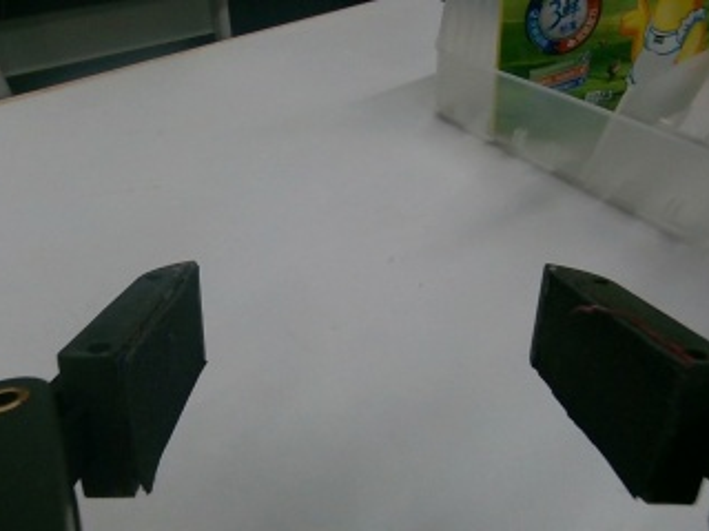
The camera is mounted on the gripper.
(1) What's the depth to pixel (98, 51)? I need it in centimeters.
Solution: 139.7cm
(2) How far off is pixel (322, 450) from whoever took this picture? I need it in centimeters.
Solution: 17.6cm
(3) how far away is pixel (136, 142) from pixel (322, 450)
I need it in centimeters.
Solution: 25.4cm
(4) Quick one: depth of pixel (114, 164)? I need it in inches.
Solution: 11.9in
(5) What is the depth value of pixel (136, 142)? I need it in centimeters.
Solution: 32.2cm
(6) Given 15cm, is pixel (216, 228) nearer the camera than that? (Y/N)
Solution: N
